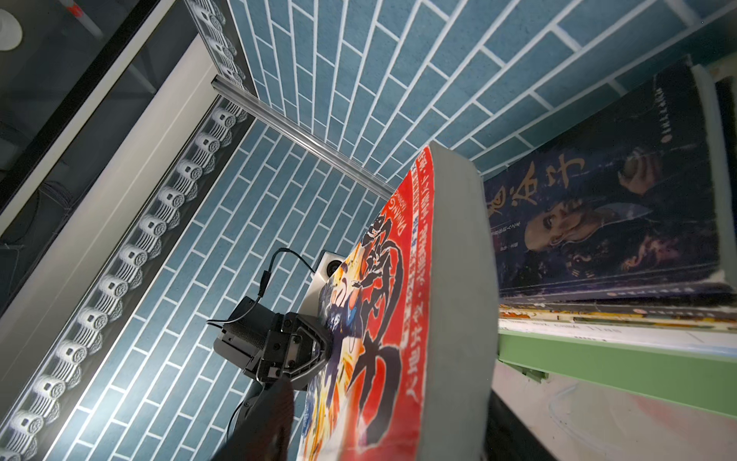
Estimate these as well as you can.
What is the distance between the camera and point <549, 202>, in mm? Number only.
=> 232
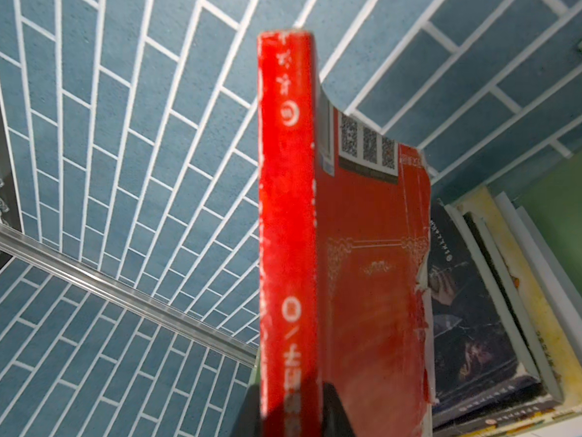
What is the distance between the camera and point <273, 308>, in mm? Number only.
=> 71
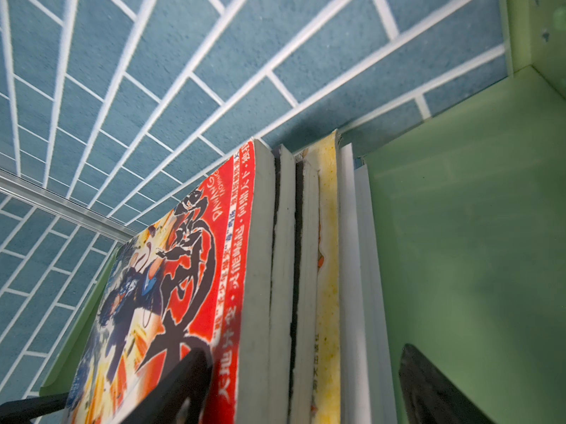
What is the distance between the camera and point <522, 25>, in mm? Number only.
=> 136
